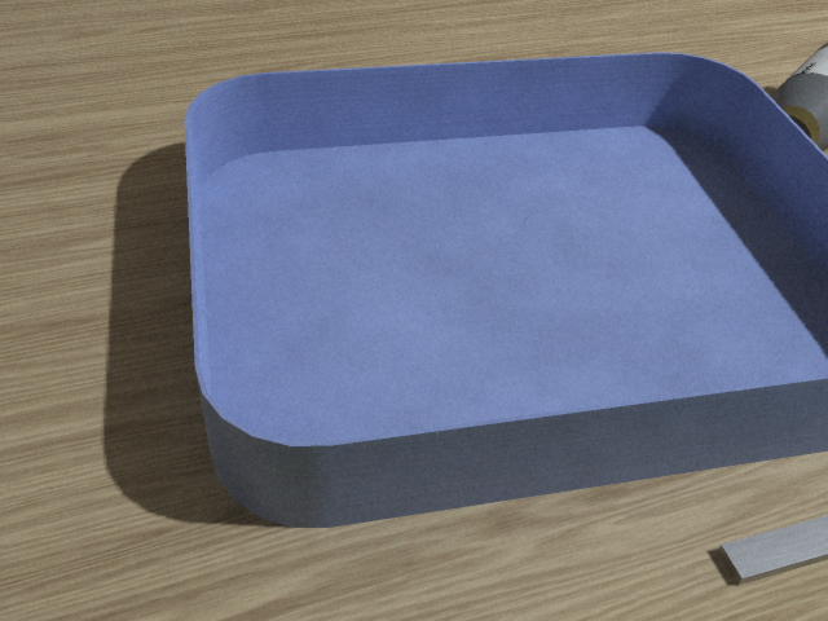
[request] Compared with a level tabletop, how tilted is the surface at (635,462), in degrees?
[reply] 90
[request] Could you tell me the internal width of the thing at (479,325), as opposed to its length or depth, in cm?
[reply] 24.3
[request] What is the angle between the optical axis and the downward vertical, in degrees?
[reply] 46
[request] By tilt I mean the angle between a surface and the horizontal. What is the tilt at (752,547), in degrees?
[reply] 0
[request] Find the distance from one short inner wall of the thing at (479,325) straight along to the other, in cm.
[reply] 30.7
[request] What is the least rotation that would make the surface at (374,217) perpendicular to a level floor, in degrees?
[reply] 90
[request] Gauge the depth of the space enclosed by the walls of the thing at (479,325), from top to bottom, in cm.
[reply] 4.8
